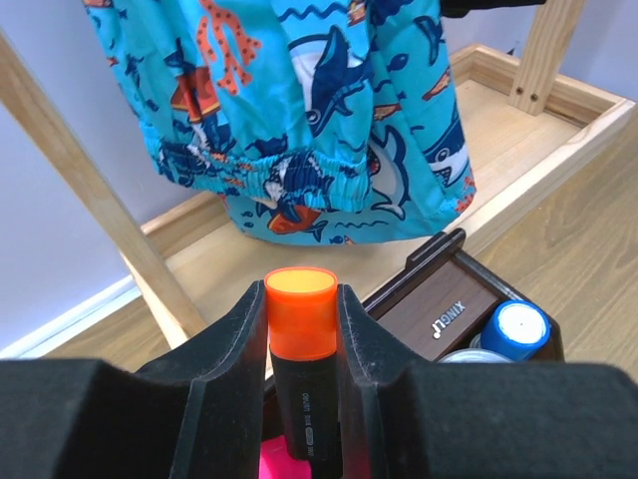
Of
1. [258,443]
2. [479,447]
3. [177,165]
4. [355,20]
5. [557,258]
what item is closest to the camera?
[479,447]

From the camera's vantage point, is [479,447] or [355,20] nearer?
[479,447]

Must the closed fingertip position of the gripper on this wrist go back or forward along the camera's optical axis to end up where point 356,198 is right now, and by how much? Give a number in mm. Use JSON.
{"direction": "forward", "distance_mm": 98}

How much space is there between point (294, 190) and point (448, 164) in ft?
0.34

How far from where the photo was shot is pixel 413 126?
9.34 inches

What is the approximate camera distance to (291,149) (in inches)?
9.42

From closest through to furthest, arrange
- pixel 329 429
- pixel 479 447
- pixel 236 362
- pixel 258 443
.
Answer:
pixel 479 447
pixel 236 362
pixel 258 443
pixel 329 429

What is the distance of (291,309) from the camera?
12.8 centimetres

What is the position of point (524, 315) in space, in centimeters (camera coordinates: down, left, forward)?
(3.7, -10.6, 20.2)

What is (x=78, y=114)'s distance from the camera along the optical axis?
0.32 meters

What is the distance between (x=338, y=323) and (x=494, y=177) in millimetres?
427

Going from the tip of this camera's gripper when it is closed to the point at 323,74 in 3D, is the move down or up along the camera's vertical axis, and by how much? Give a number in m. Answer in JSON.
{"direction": "up", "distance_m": 0.103}

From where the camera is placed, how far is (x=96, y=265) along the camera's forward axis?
41.4 cm

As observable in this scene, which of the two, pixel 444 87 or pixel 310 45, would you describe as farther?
pixel 444 87

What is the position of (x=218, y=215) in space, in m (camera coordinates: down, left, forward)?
(-0.034, 0.118, 0.450)

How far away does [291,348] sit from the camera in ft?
0.44

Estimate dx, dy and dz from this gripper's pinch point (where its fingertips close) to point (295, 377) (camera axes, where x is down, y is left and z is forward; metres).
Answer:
(0.028, 0.003, -0.011)

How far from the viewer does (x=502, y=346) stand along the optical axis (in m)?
0.20

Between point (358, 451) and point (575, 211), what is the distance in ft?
1.53

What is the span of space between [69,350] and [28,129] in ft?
0.95

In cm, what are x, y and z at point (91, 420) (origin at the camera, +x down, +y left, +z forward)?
(1.7, 2.2, 3.7)

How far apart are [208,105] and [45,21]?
15.4 cm

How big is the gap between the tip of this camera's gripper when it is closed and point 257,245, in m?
0.30

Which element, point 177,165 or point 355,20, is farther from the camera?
point 177,165

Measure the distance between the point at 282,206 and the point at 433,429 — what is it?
0.33 meters

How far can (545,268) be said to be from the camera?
38.9 cm

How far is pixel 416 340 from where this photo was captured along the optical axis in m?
0.22
